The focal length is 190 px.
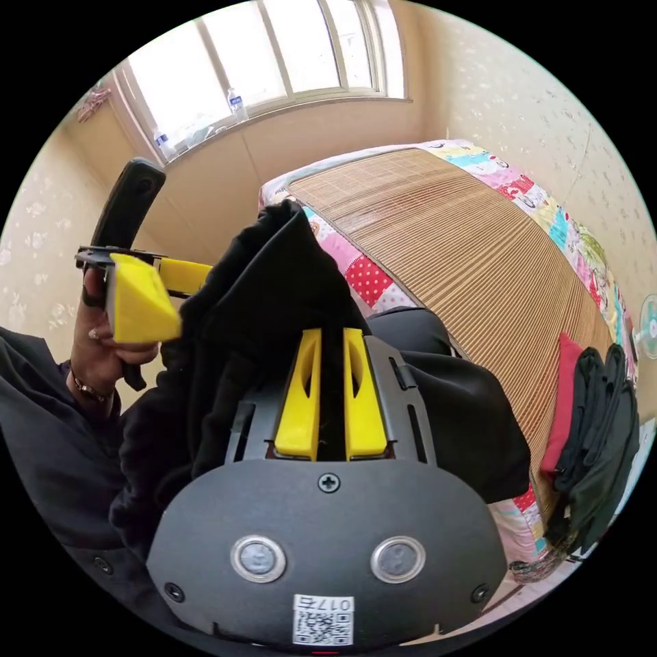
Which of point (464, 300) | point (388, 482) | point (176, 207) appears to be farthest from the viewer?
point (176, 207)

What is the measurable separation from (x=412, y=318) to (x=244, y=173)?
130.2 centimetres

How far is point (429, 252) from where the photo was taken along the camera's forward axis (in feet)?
1.359

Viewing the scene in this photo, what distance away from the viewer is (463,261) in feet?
1.302

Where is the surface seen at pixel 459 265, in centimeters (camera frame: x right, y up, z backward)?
(33.0, 17.7, -39.4)

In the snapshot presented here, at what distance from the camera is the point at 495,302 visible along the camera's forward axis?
350 mm

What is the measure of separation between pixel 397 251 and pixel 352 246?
112mm

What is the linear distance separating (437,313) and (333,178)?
0.660 metres

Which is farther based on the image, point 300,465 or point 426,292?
point 426,292

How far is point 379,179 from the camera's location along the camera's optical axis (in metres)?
0.575

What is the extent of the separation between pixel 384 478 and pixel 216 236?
1.545 metres

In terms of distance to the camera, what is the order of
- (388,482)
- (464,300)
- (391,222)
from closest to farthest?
(388,482) → (464,300) → (391,222)

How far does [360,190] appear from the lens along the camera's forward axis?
55.2 cm

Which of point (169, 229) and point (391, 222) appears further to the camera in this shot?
point (169, 229)

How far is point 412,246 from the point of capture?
42.8 cm

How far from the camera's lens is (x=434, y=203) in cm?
49.4

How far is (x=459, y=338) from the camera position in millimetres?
330

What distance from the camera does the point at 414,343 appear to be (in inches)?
9.62

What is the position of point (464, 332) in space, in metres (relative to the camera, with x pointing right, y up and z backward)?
(0.278, 0.006, -0.332)

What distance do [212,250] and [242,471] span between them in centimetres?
158.1

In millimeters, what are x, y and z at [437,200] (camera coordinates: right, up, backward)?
(379, 465, -499)

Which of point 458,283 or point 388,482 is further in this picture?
point 458,283

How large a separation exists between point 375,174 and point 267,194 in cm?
44.8
